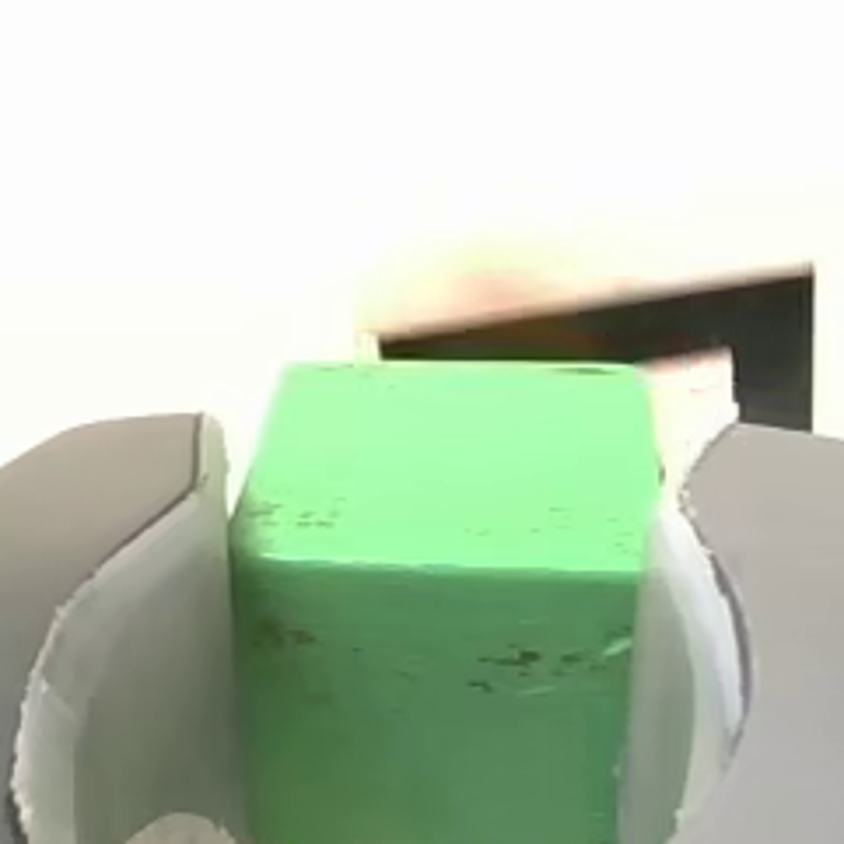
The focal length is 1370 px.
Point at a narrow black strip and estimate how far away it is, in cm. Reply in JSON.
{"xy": [758, 320], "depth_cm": 30.9}
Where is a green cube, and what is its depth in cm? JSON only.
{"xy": [471, 670], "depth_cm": 11.2}
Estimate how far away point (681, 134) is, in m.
0.289
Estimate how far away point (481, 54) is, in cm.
28.3
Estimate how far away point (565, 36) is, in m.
0.281
